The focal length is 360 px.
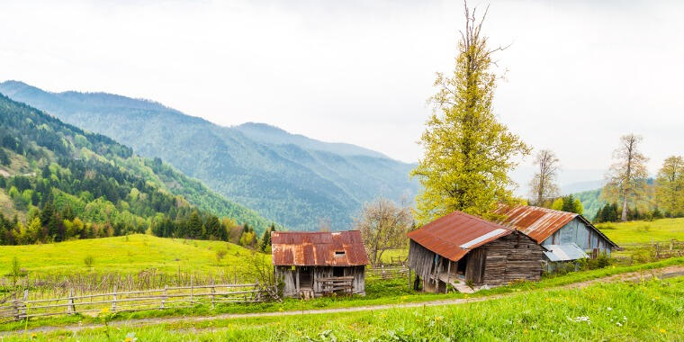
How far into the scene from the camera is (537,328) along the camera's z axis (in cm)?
727

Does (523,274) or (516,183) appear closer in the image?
(523,274)

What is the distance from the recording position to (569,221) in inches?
1208

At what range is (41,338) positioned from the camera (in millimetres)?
7051

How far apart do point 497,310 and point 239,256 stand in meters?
72.8

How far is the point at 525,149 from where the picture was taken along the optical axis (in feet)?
98.5

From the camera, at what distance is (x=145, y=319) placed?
21969mm

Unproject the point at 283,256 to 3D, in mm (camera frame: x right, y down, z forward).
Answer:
(-4811, 7048, 29938)

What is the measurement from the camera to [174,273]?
181ft

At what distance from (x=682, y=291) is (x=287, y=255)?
80.3ft

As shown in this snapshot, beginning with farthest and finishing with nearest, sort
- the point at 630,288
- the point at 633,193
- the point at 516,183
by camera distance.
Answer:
the point at 633,193
the point at 516,183
the point at 630,288

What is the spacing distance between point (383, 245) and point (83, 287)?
38564 millimetres

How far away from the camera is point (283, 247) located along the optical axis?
3094 centimetres

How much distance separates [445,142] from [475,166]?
3164mm

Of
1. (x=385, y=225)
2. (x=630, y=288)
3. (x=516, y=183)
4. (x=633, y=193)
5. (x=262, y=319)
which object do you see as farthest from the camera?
(x=633, y=193)

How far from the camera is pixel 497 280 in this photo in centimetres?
2397

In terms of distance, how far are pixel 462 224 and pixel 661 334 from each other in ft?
67.4

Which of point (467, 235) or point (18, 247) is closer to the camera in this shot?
point (467, 235)

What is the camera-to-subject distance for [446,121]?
31.3 meters

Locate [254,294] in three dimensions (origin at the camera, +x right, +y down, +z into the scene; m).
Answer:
(-6.89, 9.71, 28.34)

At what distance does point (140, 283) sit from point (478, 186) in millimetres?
42239

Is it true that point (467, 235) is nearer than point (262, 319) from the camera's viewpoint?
No

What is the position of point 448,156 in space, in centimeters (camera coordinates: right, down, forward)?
(913, -127, 3092)
